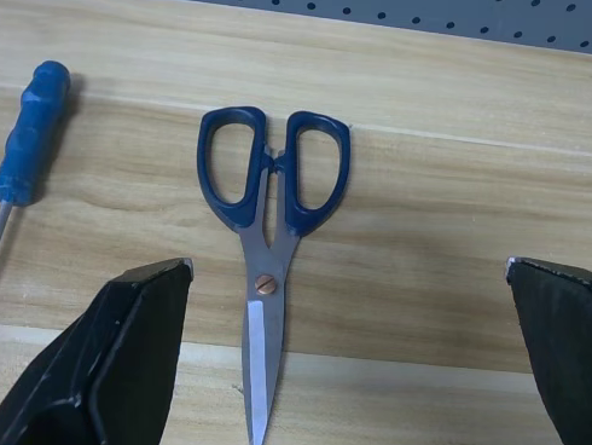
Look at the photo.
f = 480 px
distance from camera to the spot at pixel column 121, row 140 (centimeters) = 27
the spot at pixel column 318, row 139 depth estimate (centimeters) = 27
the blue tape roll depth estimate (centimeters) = blue tape roll not found
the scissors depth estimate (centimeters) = 23
